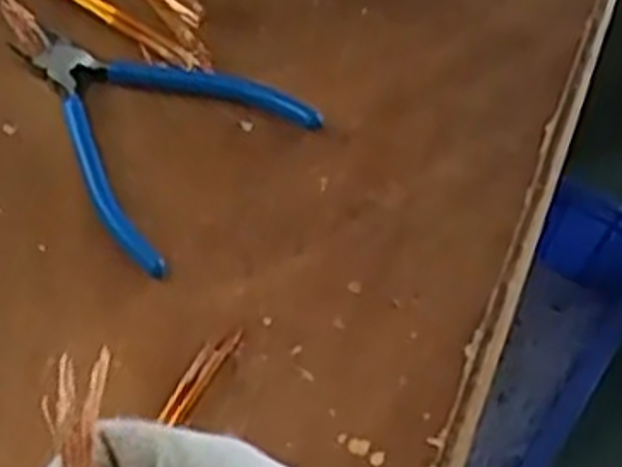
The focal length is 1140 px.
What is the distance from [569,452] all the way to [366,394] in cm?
89.8

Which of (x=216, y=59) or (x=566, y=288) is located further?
(x=566, y=288)

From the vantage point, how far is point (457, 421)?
485 mm

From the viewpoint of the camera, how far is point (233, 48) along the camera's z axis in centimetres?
56.1

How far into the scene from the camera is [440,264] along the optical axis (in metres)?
0.517

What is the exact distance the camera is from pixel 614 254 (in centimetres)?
129.4

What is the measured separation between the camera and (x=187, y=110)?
54.8 centimetres

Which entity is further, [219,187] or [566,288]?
[566,288]

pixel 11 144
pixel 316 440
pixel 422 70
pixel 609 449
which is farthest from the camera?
pixel 609 449

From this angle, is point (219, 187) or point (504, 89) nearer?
point (219, 187)

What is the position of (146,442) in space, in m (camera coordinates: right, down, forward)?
(-0.051, 0.065, 0.351)

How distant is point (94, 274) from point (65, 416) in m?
0.160

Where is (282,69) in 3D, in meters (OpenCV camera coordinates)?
(-0.014, -0.079, 0.554)

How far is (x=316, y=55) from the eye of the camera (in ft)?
1.849

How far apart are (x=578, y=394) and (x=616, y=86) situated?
0.497 meters

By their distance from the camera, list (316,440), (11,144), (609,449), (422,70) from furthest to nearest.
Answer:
(609,449) → (422,70) → (11,144) → (316,440)

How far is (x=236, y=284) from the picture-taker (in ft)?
1.617

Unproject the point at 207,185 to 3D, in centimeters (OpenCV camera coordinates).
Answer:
(-4.8, -2.2, 52.5)

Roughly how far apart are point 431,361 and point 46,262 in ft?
0.561

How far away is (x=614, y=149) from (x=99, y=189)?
1.246 m

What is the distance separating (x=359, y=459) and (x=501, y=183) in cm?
15.5

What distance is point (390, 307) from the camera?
0.502 meters

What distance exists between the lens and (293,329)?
1.593ft
